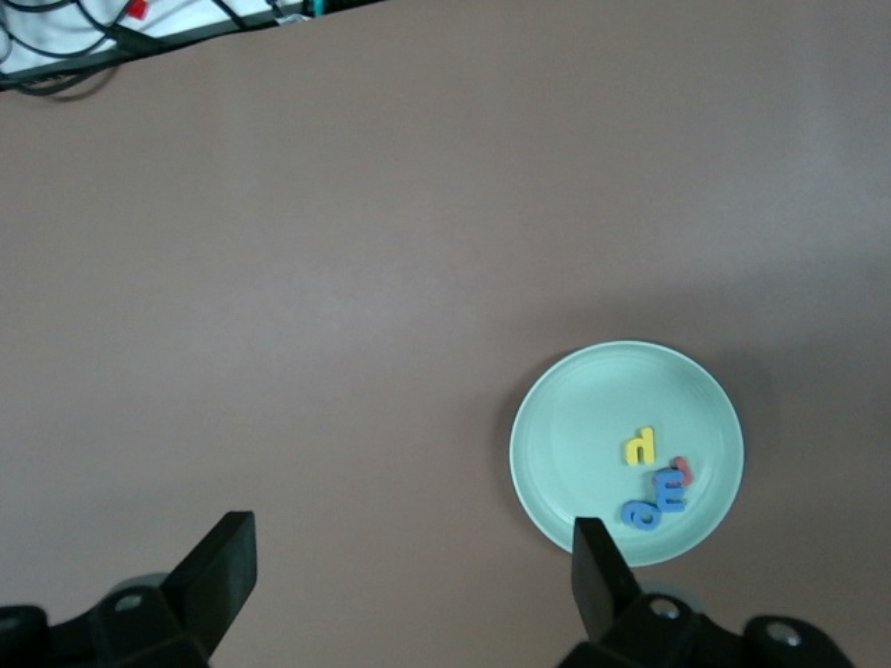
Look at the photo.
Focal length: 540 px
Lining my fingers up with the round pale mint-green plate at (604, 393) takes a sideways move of six inches to the right.
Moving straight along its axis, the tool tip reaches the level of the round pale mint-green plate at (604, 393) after thirteen inches.
